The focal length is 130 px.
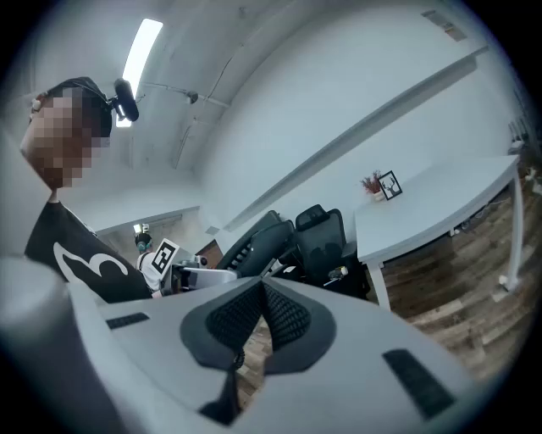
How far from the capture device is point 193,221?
3.12 m

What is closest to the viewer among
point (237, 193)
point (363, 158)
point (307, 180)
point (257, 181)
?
point (363, 158)

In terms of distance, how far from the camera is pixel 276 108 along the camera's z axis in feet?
4.20

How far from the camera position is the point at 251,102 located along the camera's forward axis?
4.647 ft

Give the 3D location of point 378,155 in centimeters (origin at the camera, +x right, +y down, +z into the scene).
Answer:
(105.8, -59.1, 97.8)

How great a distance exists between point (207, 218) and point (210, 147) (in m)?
1.33

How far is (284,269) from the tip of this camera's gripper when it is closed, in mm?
1321

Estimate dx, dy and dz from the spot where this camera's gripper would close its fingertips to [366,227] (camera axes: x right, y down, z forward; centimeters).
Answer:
(59.5, 2.2, 57.7)

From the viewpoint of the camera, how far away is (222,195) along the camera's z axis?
216.9 centimetres

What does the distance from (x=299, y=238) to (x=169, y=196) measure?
2.36 m

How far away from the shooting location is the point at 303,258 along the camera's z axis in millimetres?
1169

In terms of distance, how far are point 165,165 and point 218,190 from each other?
1.33 m

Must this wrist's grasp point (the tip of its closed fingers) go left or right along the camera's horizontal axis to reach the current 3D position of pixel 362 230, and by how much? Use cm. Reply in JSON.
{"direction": "right", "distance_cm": 56.8}

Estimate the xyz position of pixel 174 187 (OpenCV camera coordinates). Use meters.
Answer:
(-1.879, -0.537, 2.115)

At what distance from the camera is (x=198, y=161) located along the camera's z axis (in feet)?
7.79

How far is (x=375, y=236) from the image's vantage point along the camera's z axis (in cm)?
51.7

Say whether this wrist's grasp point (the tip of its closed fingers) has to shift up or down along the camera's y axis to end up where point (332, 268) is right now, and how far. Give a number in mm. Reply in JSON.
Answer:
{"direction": "down", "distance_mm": 379}

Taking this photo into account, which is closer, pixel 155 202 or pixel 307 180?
pixel 307 180

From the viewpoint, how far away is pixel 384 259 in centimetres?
40.9

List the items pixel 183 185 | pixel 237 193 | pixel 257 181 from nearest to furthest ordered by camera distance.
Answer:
pixel 257 181, pixel 237 193, pixel 183 185

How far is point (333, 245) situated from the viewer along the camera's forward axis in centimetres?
99.3

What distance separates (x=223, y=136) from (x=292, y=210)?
1.62 metres

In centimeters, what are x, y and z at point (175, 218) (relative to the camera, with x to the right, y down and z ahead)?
(-320.2, 9.6, 373.9)

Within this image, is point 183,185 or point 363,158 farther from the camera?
point 183,185

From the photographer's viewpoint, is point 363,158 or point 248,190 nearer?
point 363,158

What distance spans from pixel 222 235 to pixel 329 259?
2.15m

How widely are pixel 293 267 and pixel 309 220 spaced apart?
566 mm
